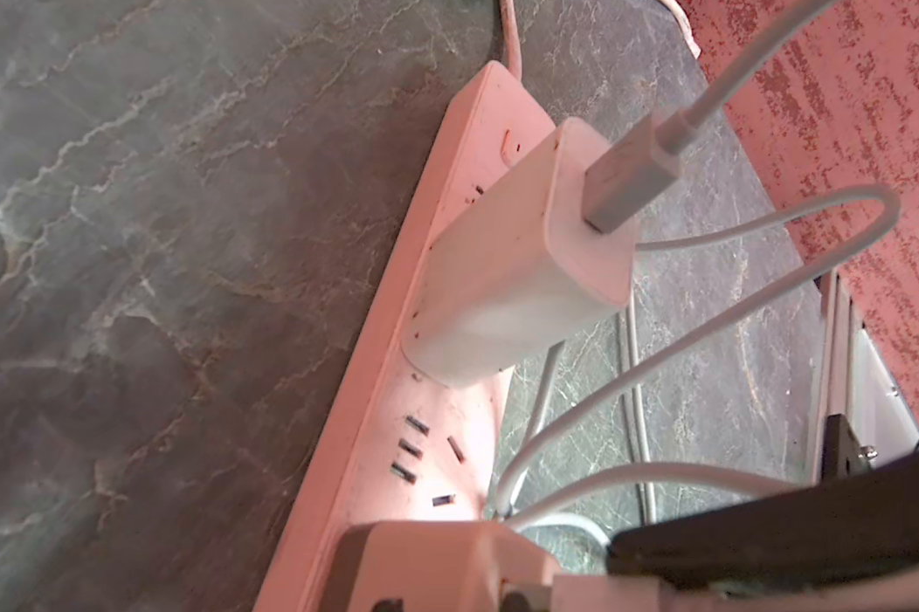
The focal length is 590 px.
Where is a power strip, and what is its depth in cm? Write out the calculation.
Location: (407, 444)
Opposite edges: (329, 417), (489, 479)
Size in the image = √((489 − 329)² + (479 − 417)²) = 172 px
Real size ≈ 4.8 cm
Depth = focal length × real size / size in the image = 590 × 4.8 / 172 = 16.5 cm
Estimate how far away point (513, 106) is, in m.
0.24
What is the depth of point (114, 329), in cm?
14.0
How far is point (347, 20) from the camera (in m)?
0.23
